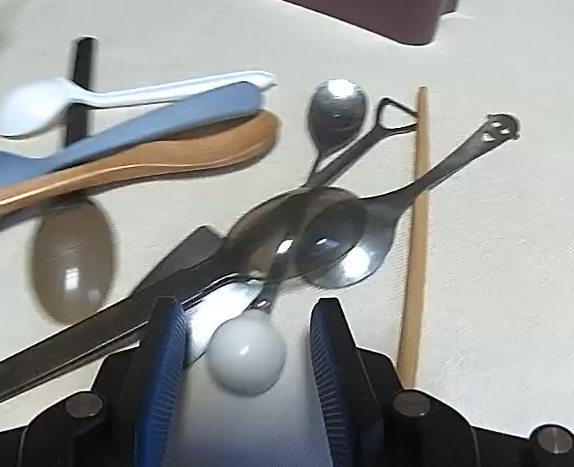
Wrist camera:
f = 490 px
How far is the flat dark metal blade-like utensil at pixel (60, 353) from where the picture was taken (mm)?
134 millimetres

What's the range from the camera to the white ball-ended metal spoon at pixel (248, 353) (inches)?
5.0 inches

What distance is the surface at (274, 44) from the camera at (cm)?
24.2 centimetres

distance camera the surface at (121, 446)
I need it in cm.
7.4 centimetres

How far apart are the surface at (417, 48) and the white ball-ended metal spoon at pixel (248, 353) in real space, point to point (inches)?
7.8 inches

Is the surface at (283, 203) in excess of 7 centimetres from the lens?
yep

